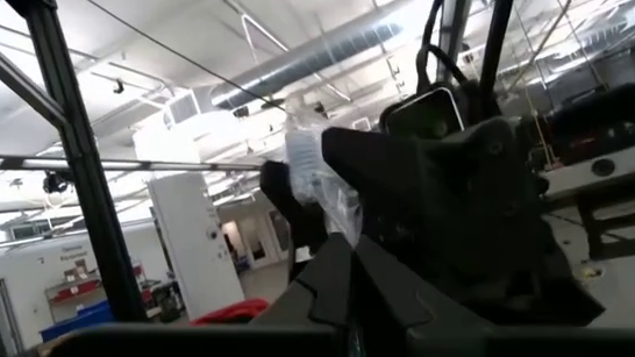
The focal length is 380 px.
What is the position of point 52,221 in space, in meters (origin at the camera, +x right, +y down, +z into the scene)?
(-3.576, 0.583, 5.012)

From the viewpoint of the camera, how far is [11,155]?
8.442 ft

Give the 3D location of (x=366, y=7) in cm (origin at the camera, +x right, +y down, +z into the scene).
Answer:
(47.4, -164.0, 363.8)

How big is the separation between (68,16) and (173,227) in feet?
7.96

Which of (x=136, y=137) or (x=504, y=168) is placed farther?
(x=136, y=137)

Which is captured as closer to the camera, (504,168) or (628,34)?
(504,168)

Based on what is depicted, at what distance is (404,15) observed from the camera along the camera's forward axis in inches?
128.35

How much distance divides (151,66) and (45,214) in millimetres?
3002

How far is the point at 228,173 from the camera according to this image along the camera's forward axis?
533.5 cm

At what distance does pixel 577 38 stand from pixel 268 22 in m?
4.18

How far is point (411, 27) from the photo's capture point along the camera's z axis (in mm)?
3316

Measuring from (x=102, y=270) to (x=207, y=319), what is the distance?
130.5cm

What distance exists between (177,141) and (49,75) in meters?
4.01

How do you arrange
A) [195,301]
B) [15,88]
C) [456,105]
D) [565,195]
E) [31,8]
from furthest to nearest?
[195,301] → [31,8] → [15,88] → [456,105] → [565,195]

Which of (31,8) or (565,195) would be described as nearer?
(565,195)

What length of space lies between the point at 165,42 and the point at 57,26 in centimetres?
289.1

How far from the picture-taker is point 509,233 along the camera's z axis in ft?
0.45

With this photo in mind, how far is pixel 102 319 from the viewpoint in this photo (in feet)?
10.76

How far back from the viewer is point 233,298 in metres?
4.48

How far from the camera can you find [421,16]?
3.25 metres

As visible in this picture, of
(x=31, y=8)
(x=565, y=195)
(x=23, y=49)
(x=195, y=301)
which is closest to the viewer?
(x=565, y=195)

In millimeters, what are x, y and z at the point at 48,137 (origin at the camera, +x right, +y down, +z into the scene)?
(-2833, -428, 3913)

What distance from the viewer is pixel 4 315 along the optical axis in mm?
4475
